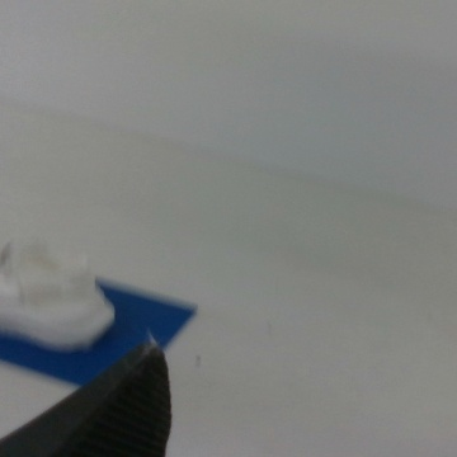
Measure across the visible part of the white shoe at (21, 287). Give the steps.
True size: about 5.7 cm
Endpoints: (11, 332), (31, 245)
Size in pixels = sqrt((31 - 11)^2 + (332 - 245)^2) = 89 px
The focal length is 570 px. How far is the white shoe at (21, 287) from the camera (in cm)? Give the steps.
Distance from the camera = focal length * true size / size in pixels = 570 * 5.7 / 89 = 36.5 cm
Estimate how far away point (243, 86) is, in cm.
65.9
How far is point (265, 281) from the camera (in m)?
0.48
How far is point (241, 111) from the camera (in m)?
0.67
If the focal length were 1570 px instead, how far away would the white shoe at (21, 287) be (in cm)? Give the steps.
Distance from the camera = focal length * true size / size in pixels = 1570 * 5.7 / 89 = 100.6 cm
